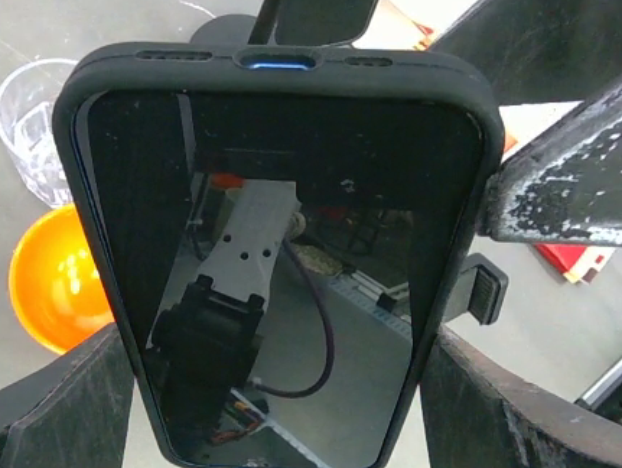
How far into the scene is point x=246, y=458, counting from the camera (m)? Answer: 0.163 m
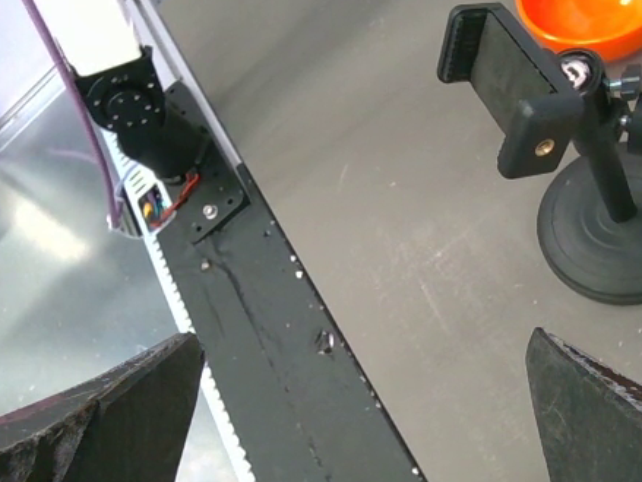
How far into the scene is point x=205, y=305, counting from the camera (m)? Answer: 0.521 m
